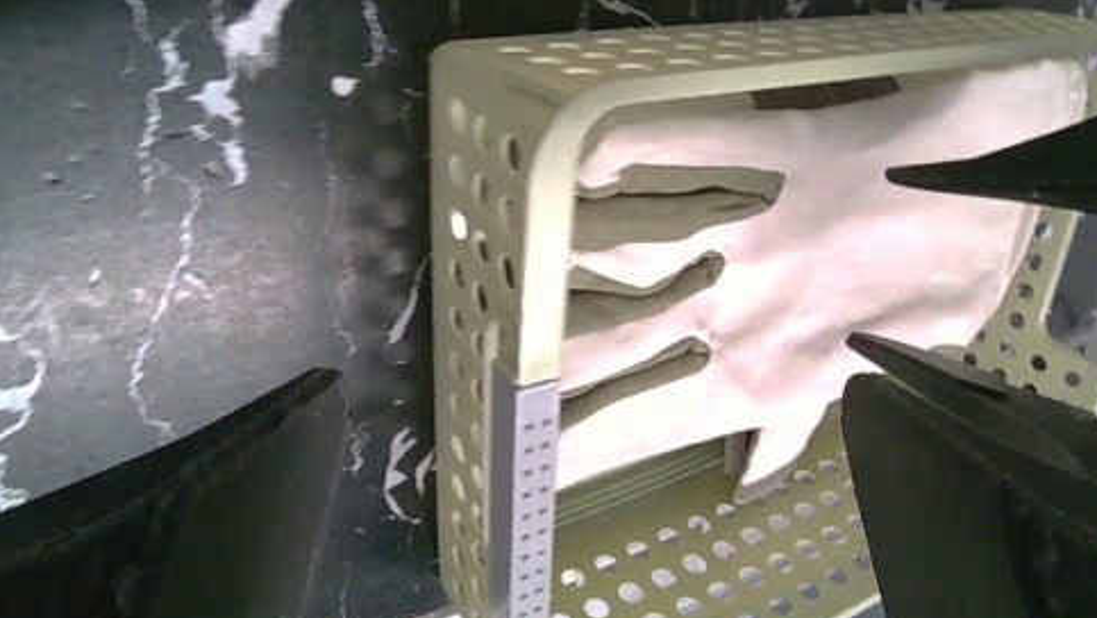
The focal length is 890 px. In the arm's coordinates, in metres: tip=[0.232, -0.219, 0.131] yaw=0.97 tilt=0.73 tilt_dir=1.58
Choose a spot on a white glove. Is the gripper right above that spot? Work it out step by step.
White glove: at (718, 303)
Going straight down, the gripper lands at: (330, 182)
Offset right in the image ~ 0.117 m
Offset up in the image ~ -0.061 m
Image right, in the arm's axes = (cos(yaw), sin(yaw)) = (cos(0.97), sin(0.97)) = (0.565, 0.825)
Image up, in the arm's axes = (-sin(yaw), cos(yaw)) = (-0.825, 0.565)
Move = offset right * image right + offset up * image up = 0.117 * (0.565, 0.825) + (-0.061) * (-0.825, 0.565) = (0.116, 0.062) m
New position = tip + move = (0.232, -0.219) + (0.116, 0.062) = (0.348, -0.157) m
Distance to move = sqrt(0.116**2 + 0.062**2) = 0.132 m
Lined up (within 0.02 m)? 0.132 >= 0.02, so no
